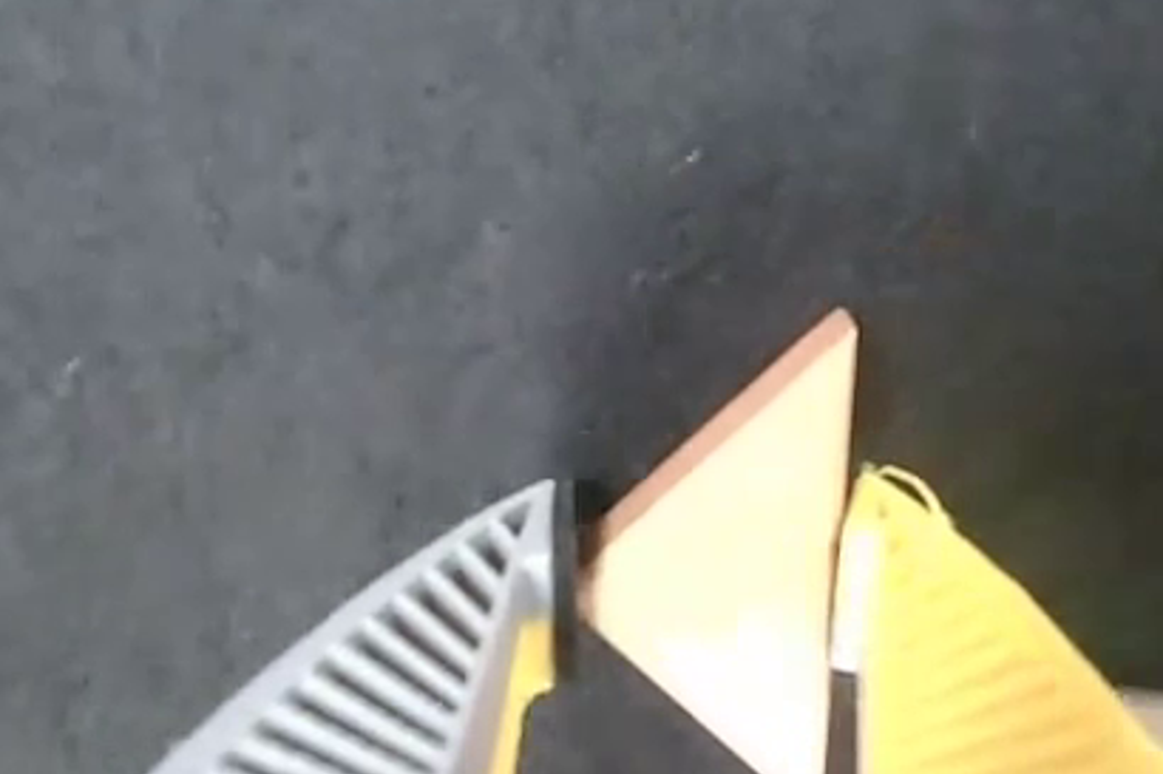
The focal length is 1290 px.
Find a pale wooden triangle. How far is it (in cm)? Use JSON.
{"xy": [733, 568], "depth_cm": 11.7}
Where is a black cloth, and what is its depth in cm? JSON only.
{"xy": [211, 4], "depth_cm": 10.0}
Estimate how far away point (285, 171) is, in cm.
10.5
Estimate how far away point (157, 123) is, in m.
0.103
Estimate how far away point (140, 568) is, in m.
0.120
